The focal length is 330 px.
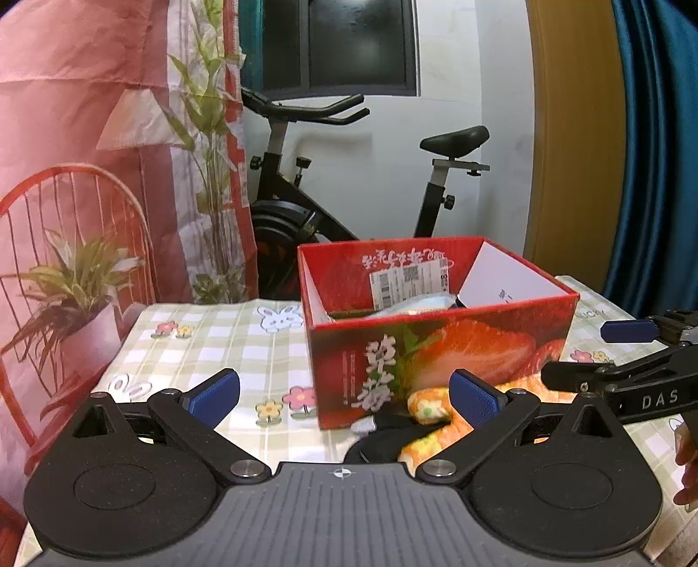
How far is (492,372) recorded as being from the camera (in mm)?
317

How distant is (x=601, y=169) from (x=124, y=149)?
1113 mm

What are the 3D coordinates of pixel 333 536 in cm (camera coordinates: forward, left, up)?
(4.2, 0.2, -3.9)

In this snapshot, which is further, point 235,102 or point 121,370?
point 235,102

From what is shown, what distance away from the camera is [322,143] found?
127.1 centimetres

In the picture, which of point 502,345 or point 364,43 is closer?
point 502,345

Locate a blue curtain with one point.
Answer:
[655,153]

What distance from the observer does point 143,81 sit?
17.49 inches

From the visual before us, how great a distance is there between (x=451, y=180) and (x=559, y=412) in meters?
1.371

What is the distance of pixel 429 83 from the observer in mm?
1116

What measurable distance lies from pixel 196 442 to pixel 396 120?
138.5cm

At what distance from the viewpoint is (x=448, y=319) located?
27.7 centimetres

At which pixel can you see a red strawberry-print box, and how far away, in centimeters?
(441, 345), 28.8 centimeters

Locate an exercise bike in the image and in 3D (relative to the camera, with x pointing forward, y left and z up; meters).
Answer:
(314, 210), at (1.131, 0.104, 0.297)

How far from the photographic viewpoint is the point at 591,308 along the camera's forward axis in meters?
0.511

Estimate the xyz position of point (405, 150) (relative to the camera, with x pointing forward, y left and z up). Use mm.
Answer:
(1251, -256, 594)

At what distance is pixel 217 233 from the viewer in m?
0.841

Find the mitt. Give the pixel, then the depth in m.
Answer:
(430, 410), 0.261 m

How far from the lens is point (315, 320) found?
293mm

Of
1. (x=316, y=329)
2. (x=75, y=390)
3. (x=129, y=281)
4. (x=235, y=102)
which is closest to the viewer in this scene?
(x=316, y=329)

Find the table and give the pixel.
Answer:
[205,345]

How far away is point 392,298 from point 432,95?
107.8cm
